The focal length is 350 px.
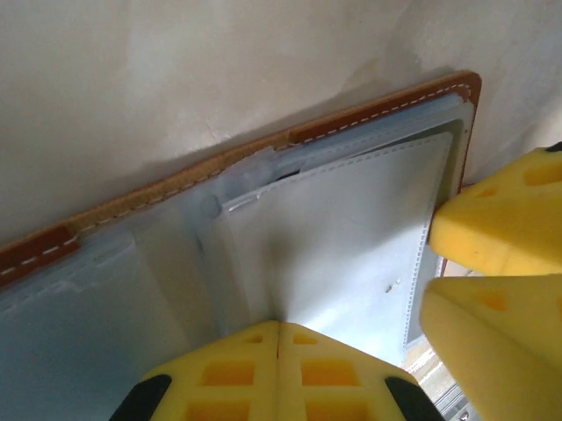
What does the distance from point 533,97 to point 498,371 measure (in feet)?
0.33

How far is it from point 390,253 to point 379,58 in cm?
5.0

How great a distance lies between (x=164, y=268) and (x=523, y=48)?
115 mm

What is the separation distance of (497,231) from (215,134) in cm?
7.5

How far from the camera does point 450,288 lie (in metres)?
0.07

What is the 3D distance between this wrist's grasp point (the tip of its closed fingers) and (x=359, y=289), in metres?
0.03

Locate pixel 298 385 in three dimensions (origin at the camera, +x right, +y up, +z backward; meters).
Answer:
(0.004, -0.030, -0.061)

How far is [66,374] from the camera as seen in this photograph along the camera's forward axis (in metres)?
0.07

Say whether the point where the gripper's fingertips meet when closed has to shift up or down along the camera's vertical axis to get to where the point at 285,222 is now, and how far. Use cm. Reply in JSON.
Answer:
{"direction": "up", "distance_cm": 3.2}

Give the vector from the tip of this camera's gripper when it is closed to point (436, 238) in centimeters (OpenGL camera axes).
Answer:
(4.6, 2.7, -0.6)

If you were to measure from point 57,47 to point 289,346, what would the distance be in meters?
0.07

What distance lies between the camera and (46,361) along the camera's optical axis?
0.07 meters

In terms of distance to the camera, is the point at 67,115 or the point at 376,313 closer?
the point at 67,115

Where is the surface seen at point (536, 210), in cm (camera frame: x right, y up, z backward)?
(6.3, 0.1, -8.2)

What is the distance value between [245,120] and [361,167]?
1.10 inches

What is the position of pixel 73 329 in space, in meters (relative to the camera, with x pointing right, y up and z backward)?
(-0.039, -0.022, -0.066)

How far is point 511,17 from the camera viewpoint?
0.09 metres

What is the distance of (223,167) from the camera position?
0.07m

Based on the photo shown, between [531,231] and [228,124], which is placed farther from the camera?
[531,231]

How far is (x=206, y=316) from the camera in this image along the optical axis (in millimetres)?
79

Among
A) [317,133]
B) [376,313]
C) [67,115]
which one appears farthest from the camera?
[376,313]

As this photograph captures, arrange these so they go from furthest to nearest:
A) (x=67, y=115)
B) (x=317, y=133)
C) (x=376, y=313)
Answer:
(x=376, y=313) > (x=317, y=133) > (x=67, y=115)

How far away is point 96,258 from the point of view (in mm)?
62

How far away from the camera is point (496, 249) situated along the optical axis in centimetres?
9.0

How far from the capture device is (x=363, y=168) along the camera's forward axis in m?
0.08

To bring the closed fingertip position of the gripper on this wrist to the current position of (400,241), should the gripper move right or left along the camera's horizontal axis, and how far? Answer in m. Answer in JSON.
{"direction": "right", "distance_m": 0.034}
